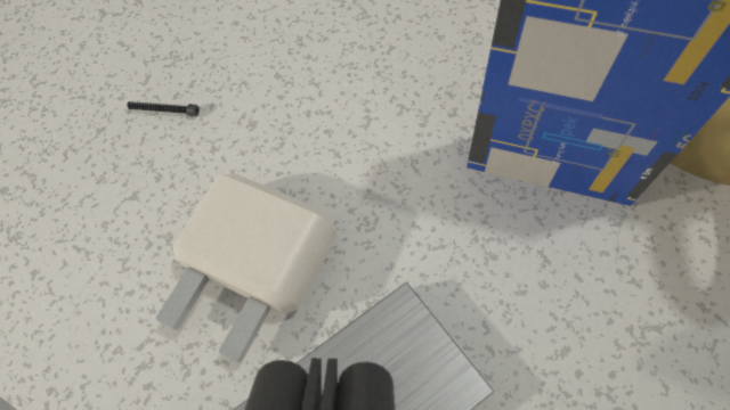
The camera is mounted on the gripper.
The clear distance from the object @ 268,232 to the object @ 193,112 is 36 mm.
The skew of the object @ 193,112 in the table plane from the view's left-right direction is 8°.
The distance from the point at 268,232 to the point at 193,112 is 67 mm.
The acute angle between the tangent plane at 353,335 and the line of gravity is 90°.
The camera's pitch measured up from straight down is 25°.
